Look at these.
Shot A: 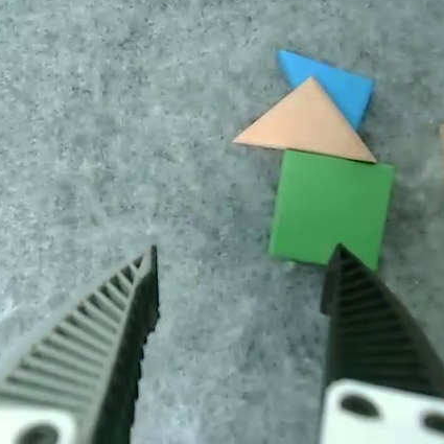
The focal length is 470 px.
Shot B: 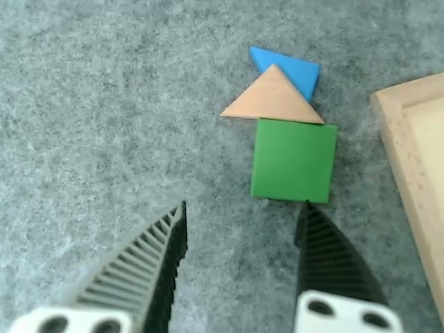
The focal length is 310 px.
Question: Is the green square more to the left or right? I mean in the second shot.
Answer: right

